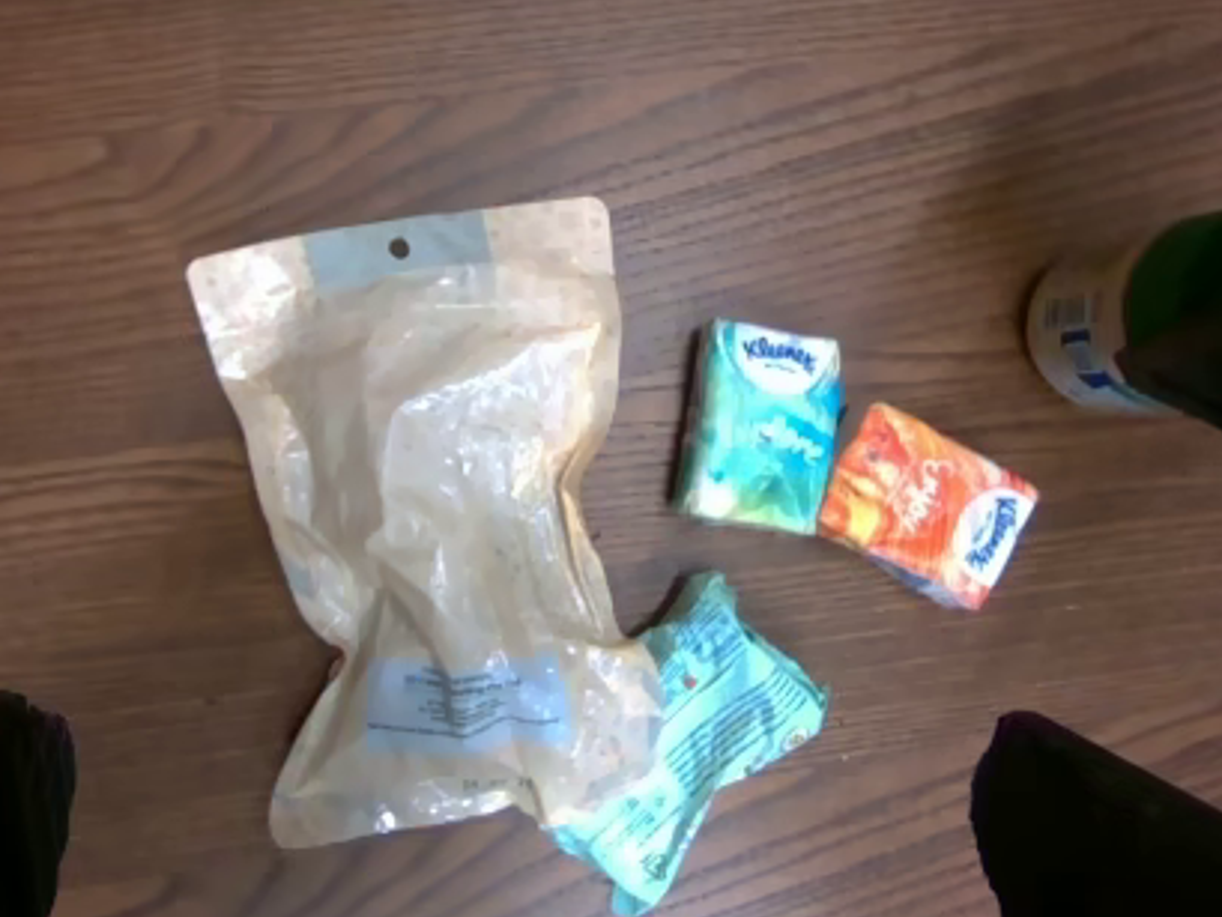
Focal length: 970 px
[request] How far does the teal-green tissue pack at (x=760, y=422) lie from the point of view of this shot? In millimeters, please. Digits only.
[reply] 360
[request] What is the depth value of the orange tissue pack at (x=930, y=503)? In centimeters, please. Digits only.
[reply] 36.6
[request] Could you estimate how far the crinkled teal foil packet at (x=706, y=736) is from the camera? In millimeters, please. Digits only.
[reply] 354
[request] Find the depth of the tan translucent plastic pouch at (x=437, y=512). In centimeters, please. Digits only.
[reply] 33.2
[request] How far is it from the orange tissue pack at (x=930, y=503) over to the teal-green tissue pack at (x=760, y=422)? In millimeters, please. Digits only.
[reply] 73
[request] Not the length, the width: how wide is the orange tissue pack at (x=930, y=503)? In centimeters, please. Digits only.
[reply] 7.3
